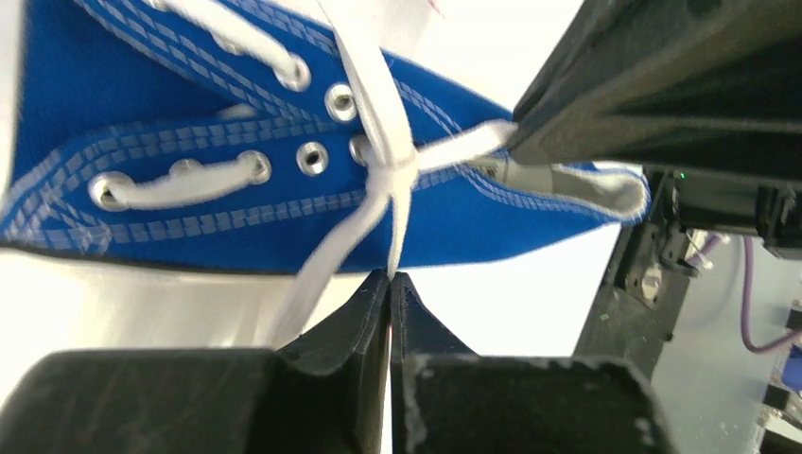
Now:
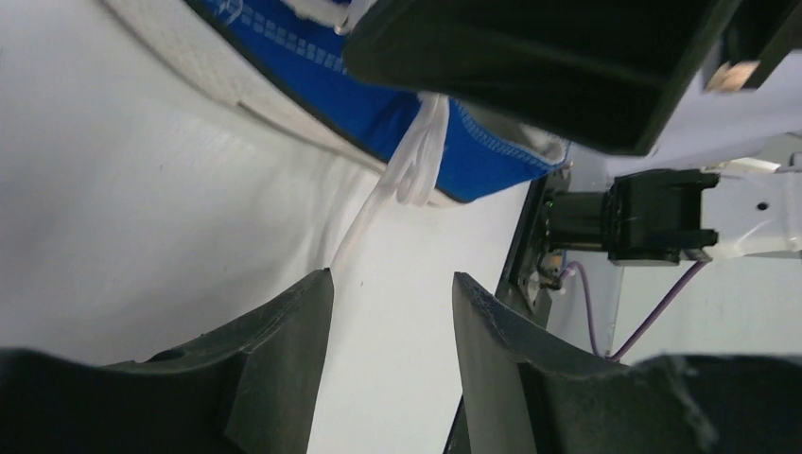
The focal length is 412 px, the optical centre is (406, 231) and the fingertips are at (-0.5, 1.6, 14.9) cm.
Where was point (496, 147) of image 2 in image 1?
[536, 204]
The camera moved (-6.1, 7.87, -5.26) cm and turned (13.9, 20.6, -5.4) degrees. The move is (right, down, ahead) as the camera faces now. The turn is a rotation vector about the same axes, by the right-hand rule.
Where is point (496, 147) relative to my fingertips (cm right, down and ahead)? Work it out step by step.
Same point in image 1: (536, 204)
Lens distortion: small
Without the rotation = (536, 204) rotated by (-13.9, -20.6, 5.4) degrees = (381, 310)
Disparity in y = 310 − 147 = 163 px
Pixels from centre = 310 − 231 = 79 px
Depth = (focal length × move down − pixels from centre × move ahead) ÷ disparity = (412 × 7.87 − 79 × (-5.26)) ÷ 163 = (3242.44 − (-415.54)) ÷ 163 = 3657.98 ÷ 163 = 22.4 cm
Right of the camera = (x − centre x) × depth ÷ focal length = (496 − 406) × 22.4 ÷ 412 = 4.9 cm
Down from the camera = (y − centre y) × depth ÷ focal length = (147 − 231) × 22.4 ÷ 412 = -4.6 cm
Offset = (right, down, depth) − fingertips = (4.9, -4.6, 22.4) − (-0.5, 1.6, 14.9) = (5.4, -6.2, 7.5) cm
Between the fingers? no
